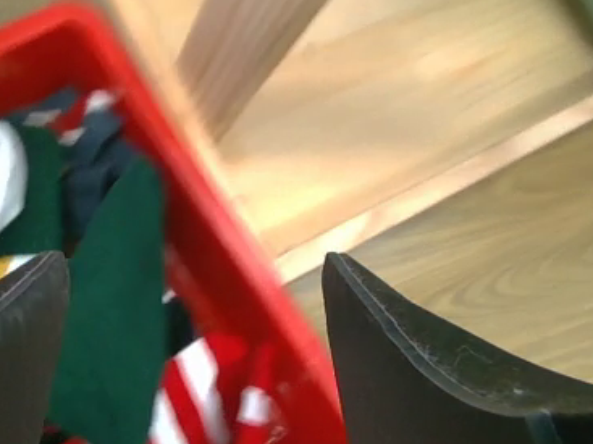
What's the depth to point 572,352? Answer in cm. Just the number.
48.6

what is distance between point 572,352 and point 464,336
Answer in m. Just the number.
0.432

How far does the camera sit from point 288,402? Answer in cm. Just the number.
35.3

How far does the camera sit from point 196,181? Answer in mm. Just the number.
326

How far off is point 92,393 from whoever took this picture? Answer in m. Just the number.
0.248

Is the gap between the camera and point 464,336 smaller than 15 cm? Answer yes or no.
yes

